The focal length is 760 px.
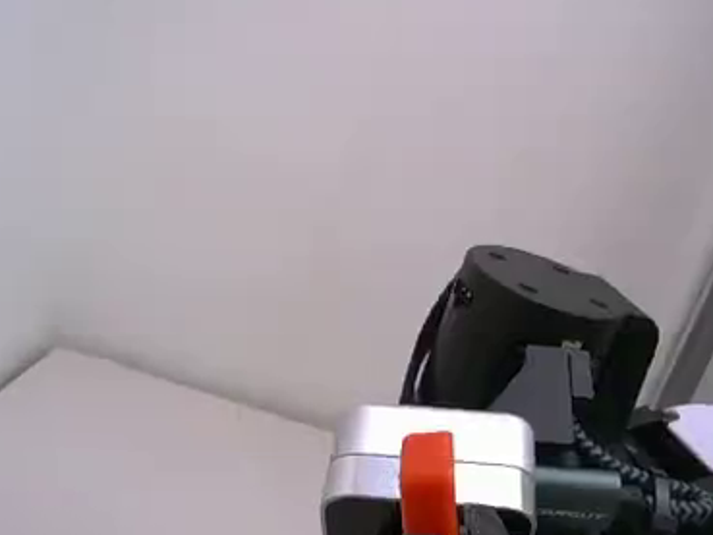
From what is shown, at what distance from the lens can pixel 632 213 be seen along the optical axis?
88.0cm

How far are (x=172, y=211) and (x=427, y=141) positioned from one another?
330 millimetres

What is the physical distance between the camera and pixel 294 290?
979 millimetres

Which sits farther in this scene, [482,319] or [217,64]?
[217,64]

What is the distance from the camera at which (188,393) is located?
1022mm

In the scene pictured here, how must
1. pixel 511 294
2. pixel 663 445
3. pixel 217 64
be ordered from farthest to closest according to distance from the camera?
pixel 217 64 > pixel 663 445 > pixel 511 294

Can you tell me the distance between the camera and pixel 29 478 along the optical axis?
0.794 m

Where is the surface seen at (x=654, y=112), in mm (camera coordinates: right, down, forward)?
(345, -180, 843)

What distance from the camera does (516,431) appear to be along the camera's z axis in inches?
5.96

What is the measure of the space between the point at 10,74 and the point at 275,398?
19.62 inches

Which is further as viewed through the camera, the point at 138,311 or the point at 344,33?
the point at 138,311

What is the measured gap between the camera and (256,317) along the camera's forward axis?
999mm

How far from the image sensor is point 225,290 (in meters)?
0.994

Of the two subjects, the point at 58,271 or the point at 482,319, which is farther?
the point at 58,271

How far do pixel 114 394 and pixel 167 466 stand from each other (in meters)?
0.150

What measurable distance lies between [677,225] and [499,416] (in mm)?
809

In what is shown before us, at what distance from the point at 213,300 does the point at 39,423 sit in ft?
0.804

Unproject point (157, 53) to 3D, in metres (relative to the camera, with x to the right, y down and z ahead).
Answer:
(-0.229, -0.250, 0.915)

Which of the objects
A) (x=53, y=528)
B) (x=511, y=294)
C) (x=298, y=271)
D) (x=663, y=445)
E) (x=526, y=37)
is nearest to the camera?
(x=511, y=294)

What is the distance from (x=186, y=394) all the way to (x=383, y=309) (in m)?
0.283

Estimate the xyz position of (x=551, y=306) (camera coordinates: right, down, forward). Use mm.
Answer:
(61, 12, 230)

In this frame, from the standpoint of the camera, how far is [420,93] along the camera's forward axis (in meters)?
0.881

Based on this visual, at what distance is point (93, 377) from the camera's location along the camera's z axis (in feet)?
3.273
